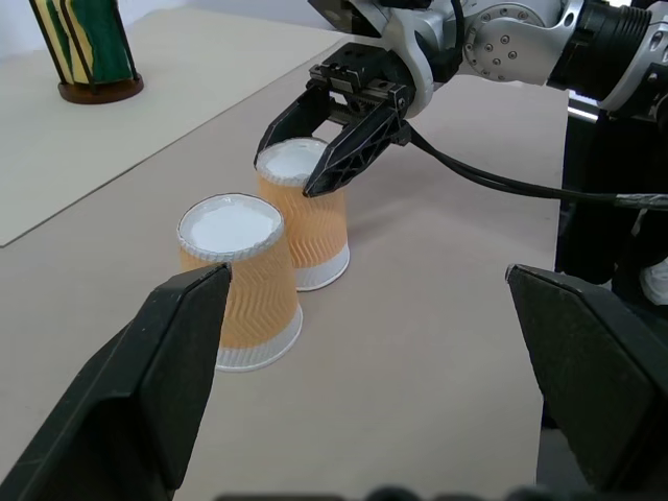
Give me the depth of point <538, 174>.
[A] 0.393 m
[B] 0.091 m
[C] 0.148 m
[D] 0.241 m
[A] 0.393 m
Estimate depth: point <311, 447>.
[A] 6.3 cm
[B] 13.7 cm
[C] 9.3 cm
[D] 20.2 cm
[D] 20.2 cm
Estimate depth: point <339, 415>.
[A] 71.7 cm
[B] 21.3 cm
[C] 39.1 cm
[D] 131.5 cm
[B] 21.3 cm
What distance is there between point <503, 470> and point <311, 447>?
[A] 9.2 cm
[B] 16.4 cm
[A] 9.2 cm
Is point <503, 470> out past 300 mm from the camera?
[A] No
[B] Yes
[A] No
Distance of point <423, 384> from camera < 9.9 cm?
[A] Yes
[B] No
[B] No
